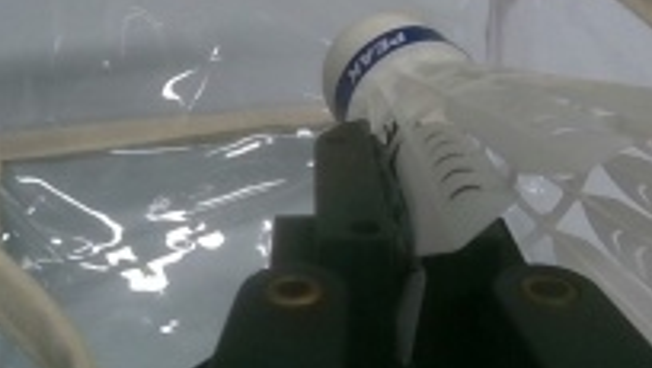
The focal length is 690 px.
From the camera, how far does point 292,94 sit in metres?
0.293

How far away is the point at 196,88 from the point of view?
282 millimetres

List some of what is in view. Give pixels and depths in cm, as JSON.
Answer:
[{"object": "shuttlecock", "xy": [532, 139], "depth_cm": 10.5}]

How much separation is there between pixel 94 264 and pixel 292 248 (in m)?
0.179

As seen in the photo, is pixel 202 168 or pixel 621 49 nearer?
pixel 202 168

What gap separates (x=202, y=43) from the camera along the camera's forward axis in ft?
0.945

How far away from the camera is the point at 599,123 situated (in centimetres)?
10.6

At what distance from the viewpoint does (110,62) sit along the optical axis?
0.274 m

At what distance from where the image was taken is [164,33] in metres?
0.285

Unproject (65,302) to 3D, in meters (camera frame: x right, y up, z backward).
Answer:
(-0.093, -0.042, -0.247)

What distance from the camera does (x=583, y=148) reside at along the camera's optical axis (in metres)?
0.101

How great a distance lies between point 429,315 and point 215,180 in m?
0.204

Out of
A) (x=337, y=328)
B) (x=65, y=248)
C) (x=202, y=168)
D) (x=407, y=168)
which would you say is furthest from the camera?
(x=202, y=168)

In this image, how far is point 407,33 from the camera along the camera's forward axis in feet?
0.511

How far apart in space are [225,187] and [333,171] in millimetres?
180

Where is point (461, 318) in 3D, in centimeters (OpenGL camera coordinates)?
(1.5, -1.5, -7.8)

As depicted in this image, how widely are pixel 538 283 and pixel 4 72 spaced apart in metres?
0.245

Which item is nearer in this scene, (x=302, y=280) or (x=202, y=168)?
(x=302, y=280)
